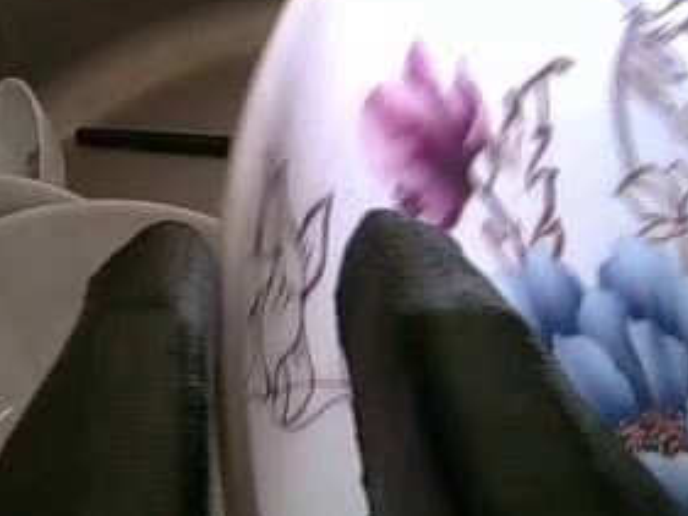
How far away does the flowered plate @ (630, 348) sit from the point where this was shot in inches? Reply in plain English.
6.4 in or so.

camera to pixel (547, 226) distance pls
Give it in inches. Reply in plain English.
Maybe 6.3 in.

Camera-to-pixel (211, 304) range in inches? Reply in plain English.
The depth is 3.2 in.

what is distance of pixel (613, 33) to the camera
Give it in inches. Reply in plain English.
6.7 in or so.

